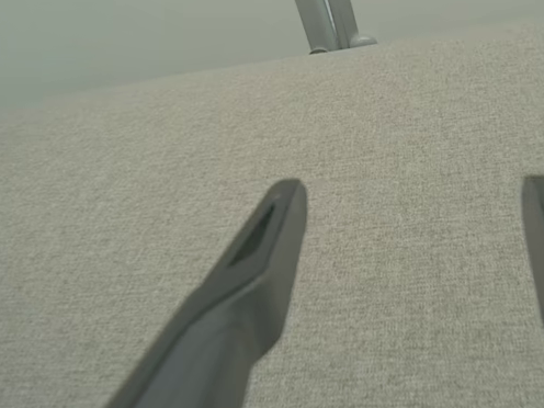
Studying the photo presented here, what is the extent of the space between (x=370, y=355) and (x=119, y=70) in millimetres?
740

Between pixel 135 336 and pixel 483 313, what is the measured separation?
0.470ft

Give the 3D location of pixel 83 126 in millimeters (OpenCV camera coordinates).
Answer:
(-135, -58, 433)

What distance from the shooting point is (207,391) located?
0.074 metres

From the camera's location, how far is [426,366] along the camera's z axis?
190mm

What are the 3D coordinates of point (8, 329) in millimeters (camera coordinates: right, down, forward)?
(-116, 56, 280)

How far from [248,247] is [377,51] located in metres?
0.353

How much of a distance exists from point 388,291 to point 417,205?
0.162 ft

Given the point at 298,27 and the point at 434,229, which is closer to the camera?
the point at 434,229

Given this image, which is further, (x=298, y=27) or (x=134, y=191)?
(x=298, y=27)

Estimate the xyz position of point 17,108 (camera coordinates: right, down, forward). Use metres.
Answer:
(-0.219, -0.086, 0.524)

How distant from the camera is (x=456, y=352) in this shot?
0.621 ft

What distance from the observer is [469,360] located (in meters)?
0.186

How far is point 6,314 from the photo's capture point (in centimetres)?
28.7

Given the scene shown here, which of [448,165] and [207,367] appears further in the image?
[448,165]

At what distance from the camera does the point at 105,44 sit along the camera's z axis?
2.700 ft

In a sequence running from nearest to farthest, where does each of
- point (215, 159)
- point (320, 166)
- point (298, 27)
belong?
1. point (320, 166)
2. point (215, 159)
3. point (298, 27)

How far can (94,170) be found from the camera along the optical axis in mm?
368

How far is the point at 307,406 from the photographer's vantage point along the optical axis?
0.197 meters

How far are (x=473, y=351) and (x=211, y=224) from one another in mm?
147

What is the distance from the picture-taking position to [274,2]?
2.357ft

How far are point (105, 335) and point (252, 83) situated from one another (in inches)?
8.73

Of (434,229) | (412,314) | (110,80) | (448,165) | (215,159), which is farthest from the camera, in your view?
(110,80)
